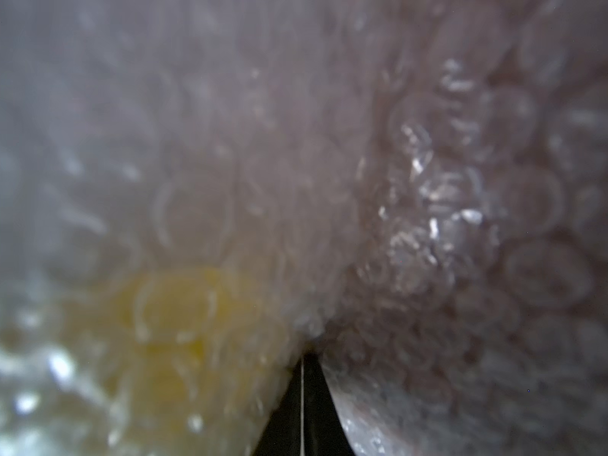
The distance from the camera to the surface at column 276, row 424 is 64 mm.
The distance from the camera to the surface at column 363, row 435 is 102 mm.
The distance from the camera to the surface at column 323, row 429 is 62 mm.
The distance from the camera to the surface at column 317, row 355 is 98 mm.
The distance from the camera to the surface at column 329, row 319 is 93 mm.
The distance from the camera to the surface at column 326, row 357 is 98 mm.
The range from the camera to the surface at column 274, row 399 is 85 mm.
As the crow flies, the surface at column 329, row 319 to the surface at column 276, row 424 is 36 mm.
